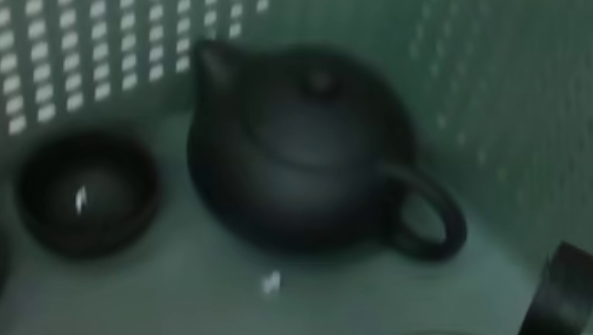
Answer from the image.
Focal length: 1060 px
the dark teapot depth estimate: 14 in
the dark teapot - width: 3 in
